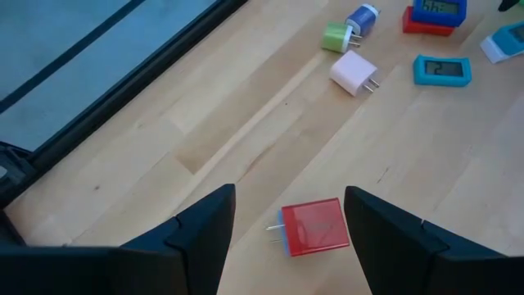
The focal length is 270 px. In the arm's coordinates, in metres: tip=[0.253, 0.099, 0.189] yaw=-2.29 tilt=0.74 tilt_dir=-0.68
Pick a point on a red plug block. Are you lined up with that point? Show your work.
Red plug block: pixel (315, 227)
Going straight down, the gripper lands at: (281, 231)
Error right in the image ≈ 0.032 m
Error up in the image ≈ 0.003 m
Image right, in the arm's axes = (cos(yaw), sin(yaw)) = (cos(-2.29), sin(-2.29)) = (-0.659, -0.752)
Image up, in the arm's axes = (-sin(yaw), cos(yaw)) = (0.752, -0.659)
Move = error right × image right + error up × image up = 0.032 × (-0.659, -0.752) + 0.003 × (0.752, -0.659) = (-0.019, -0.026) m
Goal = tip + move = (0.253, 0.099) + (-0.019, -0.026) = (0.234, 0.073) m
Distance to move = √((-0.019)² + (-0.026)²) = 0.032 m
Lined up (within 0.02 m)? 0.032 ≥ 0.02, so no
